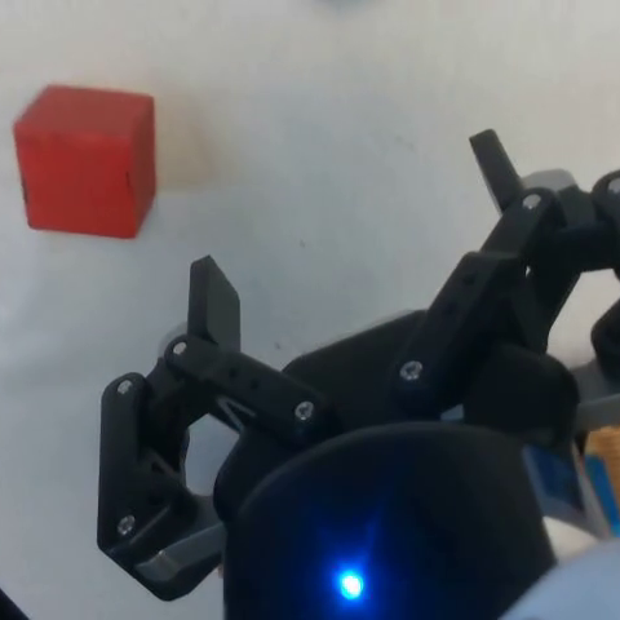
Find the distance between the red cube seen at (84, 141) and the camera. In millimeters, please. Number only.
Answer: 326
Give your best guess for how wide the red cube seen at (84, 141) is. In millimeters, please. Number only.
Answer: 63
